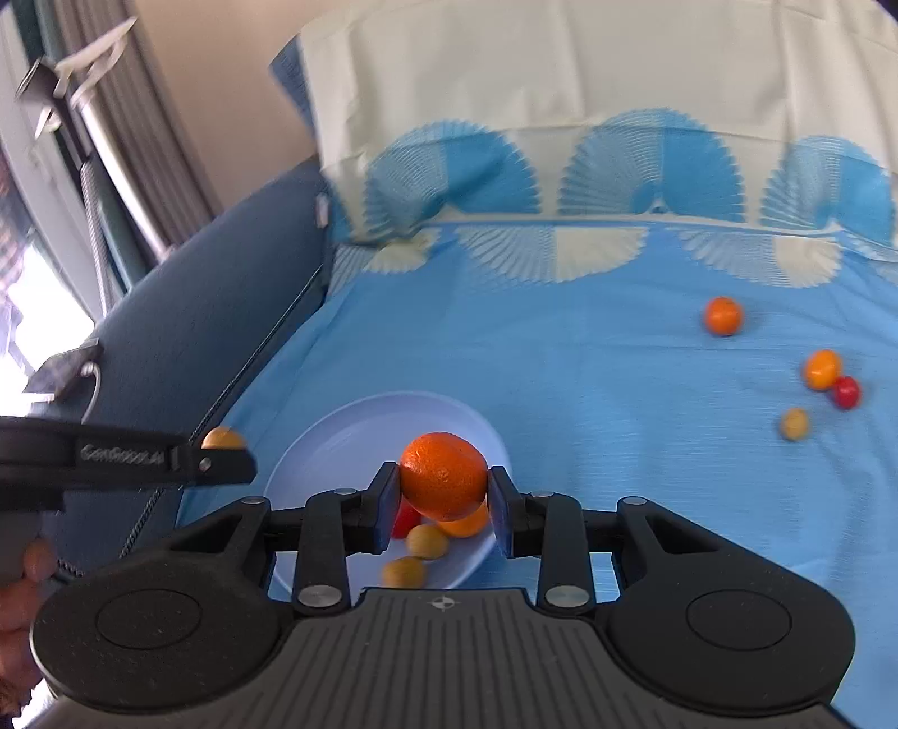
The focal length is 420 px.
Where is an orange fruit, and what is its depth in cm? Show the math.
Location: (441, 469)
Endpoints: (441, 432), (445, 520)
Apparent size = sqrt((445 - 441)^2 + (520 - 432)^2) = 88 px
Physical size: about 2.9 cm
Distance = focal length * physical size / apparent size = 420 * 2.9 / 88 = 13.8 cm
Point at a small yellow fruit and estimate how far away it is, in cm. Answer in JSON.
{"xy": [425, 543], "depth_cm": 25.6}
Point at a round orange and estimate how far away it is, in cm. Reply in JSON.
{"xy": [722, 312], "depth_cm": 32.8}
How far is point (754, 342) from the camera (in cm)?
31.9
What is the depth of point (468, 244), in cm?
54.1
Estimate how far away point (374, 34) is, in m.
0.438
